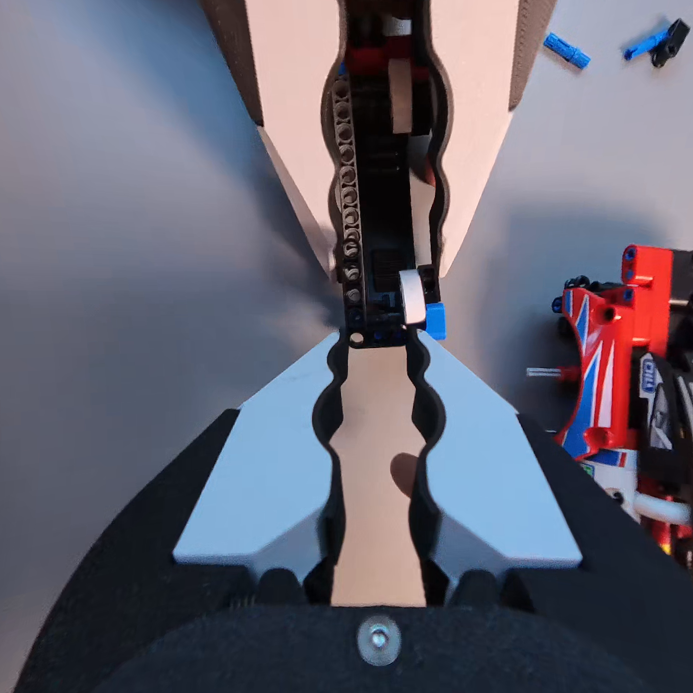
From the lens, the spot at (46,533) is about 6.4 inches away.
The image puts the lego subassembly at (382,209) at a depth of 6.7 inches.
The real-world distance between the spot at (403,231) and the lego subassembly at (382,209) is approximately 0.5 inches.
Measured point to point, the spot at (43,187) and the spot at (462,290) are 7.0 inches apart.
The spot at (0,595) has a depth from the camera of 6.3 inches.
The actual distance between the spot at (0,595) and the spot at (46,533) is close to 1.1 inches.
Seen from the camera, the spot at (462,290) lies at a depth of 7.2 inches.
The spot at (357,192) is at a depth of 6.2 inches.
